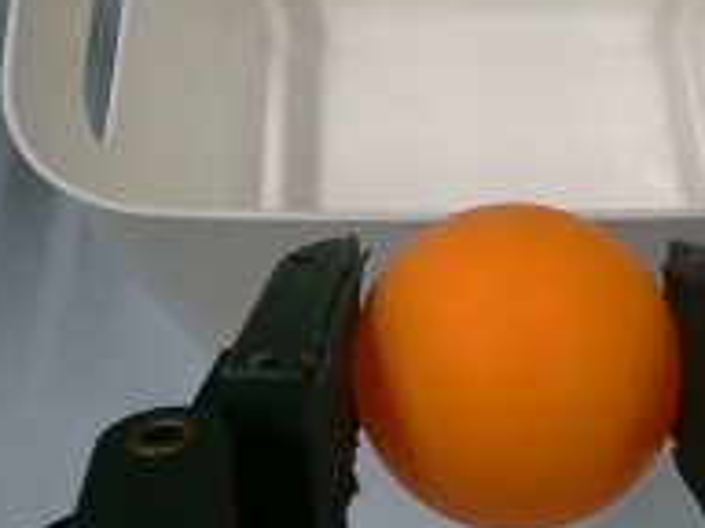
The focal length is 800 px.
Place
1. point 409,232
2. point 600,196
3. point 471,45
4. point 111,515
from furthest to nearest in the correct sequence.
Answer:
point 471,45 > point 600,196 > point 409,232 > point 111,515

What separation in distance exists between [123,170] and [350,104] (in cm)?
12.8

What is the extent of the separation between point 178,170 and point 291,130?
0.068 m

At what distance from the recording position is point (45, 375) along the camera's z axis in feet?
0.997

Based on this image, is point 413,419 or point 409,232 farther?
point 409,232

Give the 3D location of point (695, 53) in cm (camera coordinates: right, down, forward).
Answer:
(15.5, -9.5, 34.4)

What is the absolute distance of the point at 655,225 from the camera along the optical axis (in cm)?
17.0

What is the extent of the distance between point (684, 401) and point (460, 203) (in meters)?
0.240

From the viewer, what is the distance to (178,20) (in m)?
0.292

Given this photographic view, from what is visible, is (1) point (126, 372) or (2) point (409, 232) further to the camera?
(1) point (126, 372)

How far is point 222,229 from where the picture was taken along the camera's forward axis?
0.563 ft

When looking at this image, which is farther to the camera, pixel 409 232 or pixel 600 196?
pixel 600 196

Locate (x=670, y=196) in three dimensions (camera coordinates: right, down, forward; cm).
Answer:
(13.5, -2.9, 32.7)

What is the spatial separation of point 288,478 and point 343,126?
0.278 m

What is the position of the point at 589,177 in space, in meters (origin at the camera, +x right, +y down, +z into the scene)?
(0.101, -0.037, 0.329)

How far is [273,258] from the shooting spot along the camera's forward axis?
0.189m

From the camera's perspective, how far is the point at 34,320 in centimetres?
31.2

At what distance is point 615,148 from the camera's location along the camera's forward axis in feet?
1.099

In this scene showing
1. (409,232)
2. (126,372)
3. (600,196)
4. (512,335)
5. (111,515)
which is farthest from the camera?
(600,196)

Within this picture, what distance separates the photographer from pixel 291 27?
35.3 cm

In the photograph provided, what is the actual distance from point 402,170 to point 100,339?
0.135m

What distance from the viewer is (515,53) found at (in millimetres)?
353

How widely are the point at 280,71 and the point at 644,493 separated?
0.226 m
